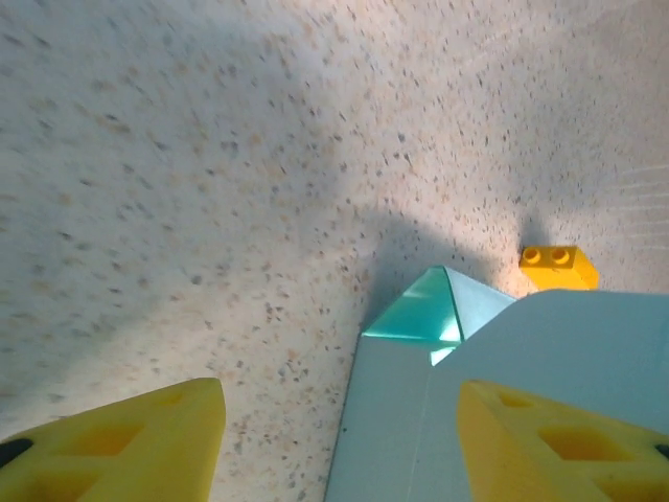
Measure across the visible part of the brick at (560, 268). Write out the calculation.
Physical size ≈ 4.1 cm
Endpoints: (521, 268), (594, 268)
Apparent size = 594 - 521 = 73 px
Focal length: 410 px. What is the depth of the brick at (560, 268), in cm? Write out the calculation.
Depth = focal length * physical size / apparent size = 410 * 4.1 / 73 = 23.0 cm
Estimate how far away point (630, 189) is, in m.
0.39
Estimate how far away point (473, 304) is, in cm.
15.4
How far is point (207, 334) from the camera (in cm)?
12.7
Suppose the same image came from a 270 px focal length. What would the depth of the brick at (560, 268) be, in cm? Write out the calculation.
Depth = focal length * physical size / apparent size = 270 * 4.1 / 73 = 15.2 cm
